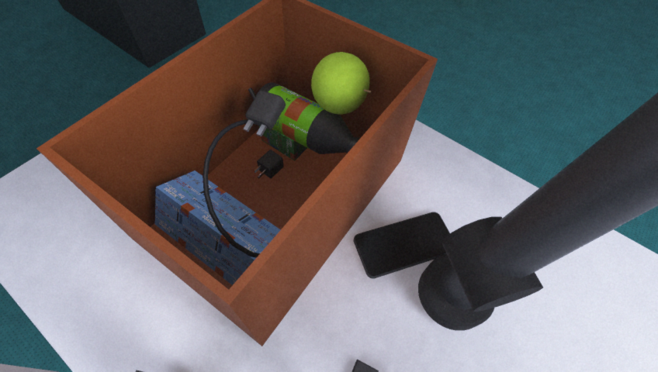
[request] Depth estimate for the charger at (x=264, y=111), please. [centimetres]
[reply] 44.7 centimeters
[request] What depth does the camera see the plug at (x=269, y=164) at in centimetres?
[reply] 57.9 centimeters
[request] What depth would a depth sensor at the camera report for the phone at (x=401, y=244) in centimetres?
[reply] 53.9 centimeters
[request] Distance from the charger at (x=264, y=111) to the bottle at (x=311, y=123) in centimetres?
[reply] 8.1 centimeters
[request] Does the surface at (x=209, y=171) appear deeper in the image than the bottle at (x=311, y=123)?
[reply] yes
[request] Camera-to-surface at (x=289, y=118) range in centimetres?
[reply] 51.9 centimeters
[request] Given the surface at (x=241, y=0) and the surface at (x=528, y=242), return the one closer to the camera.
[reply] the surface at (x=528, y=242)
